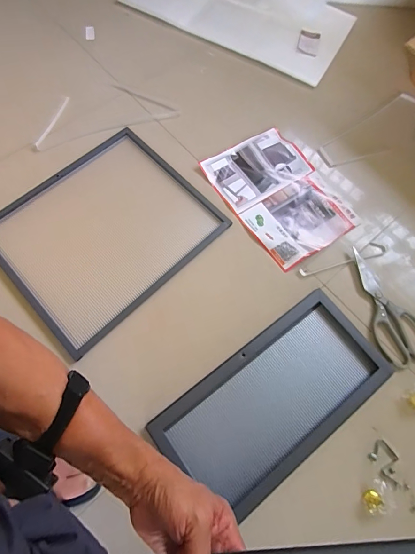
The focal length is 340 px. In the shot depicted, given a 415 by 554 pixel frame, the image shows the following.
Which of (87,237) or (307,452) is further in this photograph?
(87,237)

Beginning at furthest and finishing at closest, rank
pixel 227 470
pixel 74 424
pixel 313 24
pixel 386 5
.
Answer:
1. pixel 386 5
2. pixel 313 24
3. pixel 227 470
4. pixel 74 424

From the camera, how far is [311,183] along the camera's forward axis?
2.322ft

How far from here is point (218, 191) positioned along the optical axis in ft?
2.220

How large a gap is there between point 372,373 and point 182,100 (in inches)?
25.54

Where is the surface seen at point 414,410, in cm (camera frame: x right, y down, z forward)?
(31.4, 20.0, 58.4)

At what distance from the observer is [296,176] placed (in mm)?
712

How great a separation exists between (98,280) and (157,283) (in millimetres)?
109

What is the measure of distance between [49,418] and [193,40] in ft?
2.875

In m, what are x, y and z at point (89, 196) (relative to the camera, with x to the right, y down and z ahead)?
(-0.240, -0.165, 0.649)

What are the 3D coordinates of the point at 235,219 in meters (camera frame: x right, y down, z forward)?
(0.050, -0.116, 0.661)

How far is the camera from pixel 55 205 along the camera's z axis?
634 millimetres

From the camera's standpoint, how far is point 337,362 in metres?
0.593

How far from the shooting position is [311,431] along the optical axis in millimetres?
551

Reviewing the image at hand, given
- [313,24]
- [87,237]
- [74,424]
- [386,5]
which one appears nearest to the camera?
[74,424]

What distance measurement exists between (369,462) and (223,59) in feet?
2.838

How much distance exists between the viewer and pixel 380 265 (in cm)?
66.5

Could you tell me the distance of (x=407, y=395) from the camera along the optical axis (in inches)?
23.28

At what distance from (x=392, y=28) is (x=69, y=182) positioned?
96.1 centimetres

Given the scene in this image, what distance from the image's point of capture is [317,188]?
707mm

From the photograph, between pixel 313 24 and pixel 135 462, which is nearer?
pixel 135 462

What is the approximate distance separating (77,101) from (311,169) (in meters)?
0.538

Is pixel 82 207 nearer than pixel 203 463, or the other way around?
pixel 203 463
